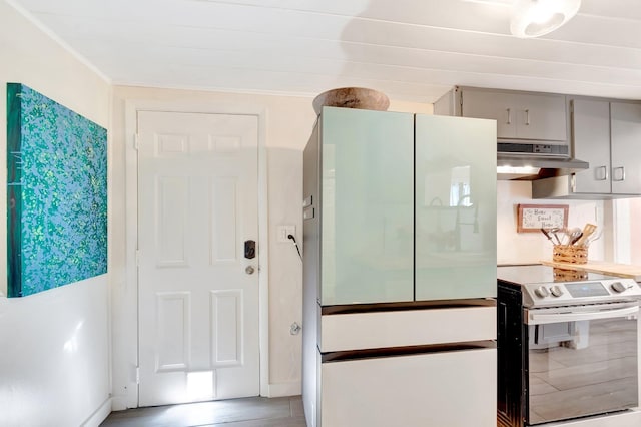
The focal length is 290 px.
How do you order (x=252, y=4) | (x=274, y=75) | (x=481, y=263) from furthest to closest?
(x=274, y=75) > (x=481, y=263) > (x=252, y=4)

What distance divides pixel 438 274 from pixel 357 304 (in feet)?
1.46

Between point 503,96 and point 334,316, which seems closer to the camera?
point 334,316

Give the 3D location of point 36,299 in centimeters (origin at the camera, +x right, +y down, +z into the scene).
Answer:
(-130, 39, 135)

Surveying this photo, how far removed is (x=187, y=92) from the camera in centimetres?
203

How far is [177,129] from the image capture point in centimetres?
201

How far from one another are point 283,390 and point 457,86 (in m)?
2.44

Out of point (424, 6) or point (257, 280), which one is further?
point (257, 280)

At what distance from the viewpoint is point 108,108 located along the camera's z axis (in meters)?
1.94

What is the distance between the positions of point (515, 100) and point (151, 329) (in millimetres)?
2938

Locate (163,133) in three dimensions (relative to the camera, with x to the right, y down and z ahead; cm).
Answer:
(-107, -54, 199)

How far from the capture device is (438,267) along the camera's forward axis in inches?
58.3

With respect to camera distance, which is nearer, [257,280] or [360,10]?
[360,10]

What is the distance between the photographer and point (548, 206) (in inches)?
98.7

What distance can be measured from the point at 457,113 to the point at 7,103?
2.36 metres

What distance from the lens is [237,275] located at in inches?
81.1

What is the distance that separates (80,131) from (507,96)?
2.69m

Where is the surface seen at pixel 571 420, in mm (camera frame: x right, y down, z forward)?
(1450, 1195, 1694)

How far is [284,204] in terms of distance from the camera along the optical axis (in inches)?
84.0

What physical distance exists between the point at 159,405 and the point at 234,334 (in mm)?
656

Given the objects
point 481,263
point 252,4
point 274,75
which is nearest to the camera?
point 252,4

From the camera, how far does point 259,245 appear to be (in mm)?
2086

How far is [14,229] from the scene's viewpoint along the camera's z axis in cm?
124
